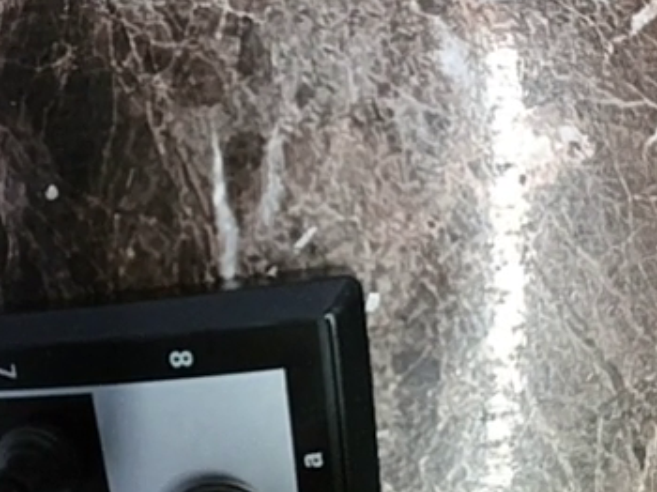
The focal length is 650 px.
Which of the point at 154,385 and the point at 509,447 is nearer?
the point at 154,385

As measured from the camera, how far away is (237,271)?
0.387 feet

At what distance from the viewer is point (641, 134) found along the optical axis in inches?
4.76

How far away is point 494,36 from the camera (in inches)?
4.64

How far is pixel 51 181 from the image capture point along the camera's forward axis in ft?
0.378

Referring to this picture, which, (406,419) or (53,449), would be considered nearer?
(53,449)

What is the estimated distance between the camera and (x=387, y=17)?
117 mm

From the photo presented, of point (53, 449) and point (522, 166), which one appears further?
point (522, 166)

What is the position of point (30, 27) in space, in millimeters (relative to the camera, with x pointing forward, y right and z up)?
(113, -58, 44)

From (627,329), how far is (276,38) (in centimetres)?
9.0

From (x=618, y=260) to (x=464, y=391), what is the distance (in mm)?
40

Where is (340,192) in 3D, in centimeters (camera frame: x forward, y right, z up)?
(11.8, 0.2, 1.0)

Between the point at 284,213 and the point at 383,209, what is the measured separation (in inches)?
0.72

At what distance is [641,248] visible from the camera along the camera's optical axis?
122 millimetres

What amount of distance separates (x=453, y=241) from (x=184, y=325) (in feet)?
0.170

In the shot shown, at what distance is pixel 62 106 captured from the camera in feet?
0.375

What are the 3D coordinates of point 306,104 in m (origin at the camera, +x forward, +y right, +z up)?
(0.117, -0.004, 0.026)

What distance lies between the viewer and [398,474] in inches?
4.82

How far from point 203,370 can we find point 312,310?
0.020m

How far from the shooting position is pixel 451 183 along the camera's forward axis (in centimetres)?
11.9

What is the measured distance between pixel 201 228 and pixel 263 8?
0.141ft
